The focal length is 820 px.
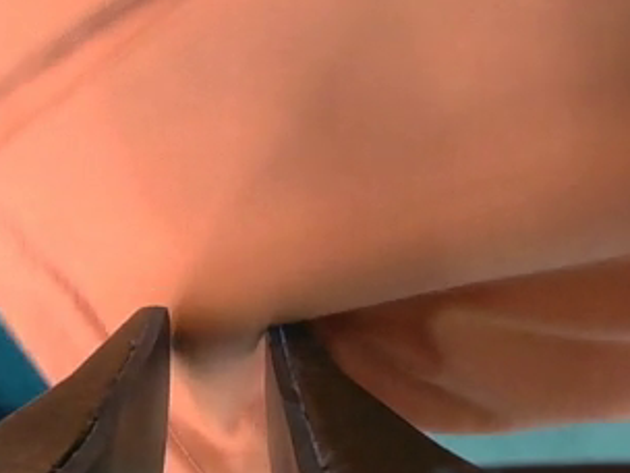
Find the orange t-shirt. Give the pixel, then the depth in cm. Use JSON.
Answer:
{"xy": [405, 21], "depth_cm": 10.9}

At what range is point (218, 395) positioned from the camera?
16.5cm

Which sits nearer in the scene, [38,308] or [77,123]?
[77,123]

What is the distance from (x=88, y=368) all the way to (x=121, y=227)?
0.054 meters

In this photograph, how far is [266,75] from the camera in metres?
0.123

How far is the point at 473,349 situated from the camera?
13.7 centimetres

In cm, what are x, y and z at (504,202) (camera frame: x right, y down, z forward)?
(2.6, -0.5, 11.7)

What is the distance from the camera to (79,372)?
0.107 m

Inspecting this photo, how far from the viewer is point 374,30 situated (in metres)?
0.112

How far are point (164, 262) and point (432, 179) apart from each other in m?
0.059

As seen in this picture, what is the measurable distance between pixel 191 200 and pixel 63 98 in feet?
0.102

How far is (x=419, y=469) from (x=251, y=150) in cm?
6.9

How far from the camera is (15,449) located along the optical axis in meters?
0.082

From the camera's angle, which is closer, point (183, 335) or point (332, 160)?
point (332, 160)

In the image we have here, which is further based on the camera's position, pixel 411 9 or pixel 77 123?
pixel 77 123

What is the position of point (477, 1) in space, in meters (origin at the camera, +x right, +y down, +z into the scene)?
(0.020, -0.029, 0.104)

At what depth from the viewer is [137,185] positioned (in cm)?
14.9

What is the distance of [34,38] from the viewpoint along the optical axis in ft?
0.455
